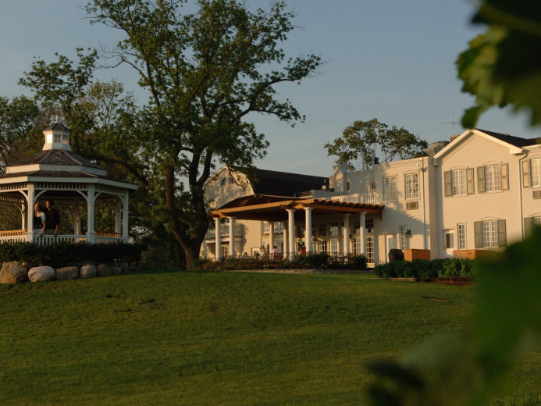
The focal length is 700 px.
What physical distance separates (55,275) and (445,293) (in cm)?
1238

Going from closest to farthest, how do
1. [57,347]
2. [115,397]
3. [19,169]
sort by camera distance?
[115,397]
[57,347]
[19,169]

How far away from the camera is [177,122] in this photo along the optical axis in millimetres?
34097

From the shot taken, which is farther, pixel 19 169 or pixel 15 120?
pixel 15 120

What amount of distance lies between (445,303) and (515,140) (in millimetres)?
19269

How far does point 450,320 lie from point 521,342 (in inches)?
673

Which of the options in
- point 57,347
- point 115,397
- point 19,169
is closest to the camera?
point 115,397

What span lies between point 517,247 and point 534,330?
0.04 m

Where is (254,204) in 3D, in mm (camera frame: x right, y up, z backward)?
(-910, -68, -40677)

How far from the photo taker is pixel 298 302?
19.2 m

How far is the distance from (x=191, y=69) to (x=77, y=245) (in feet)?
49.3

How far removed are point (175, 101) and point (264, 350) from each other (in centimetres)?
2392

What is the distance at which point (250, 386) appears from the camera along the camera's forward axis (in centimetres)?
1069

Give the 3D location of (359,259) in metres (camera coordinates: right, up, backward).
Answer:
(4.65, -2.96, -36.64)

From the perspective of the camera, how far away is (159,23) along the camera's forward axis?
3573cm

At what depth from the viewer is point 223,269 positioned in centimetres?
3533

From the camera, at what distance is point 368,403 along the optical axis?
0.31 m

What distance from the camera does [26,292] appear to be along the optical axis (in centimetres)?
2094

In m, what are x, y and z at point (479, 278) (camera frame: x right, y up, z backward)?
(0.09, -0.03, -0.29)

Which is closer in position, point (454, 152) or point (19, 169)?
point (19, 169)

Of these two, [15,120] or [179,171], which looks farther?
[15,120]

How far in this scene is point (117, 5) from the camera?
35.6 meters

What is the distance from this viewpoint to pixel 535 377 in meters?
10.2
